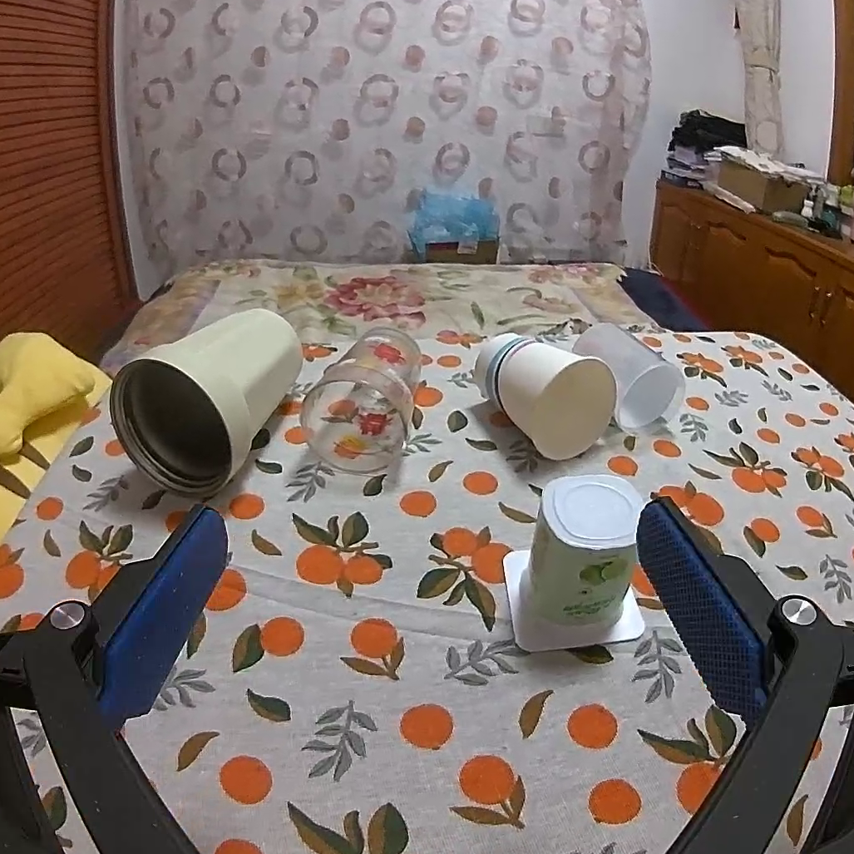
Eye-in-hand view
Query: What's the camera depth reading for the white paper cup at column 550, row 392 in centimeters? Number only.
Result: 30.1
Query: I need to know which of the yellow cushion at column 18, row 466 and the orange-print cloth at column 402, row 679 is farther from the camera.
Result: yellow cushion
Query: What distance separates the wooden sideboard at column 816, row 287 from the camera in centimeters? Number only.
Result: 126.7
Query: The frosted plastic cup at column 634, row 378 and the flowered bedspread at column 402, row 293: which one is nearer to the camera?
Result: frosted plastic cup
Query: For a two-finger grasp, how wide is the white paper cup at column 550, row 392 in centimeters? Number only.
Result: 6.2
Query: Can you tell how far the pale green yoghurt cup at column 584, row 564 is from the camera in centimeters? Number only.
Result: 18.6
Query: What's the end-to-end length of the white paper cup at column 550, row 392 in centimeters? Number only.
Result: 10.1
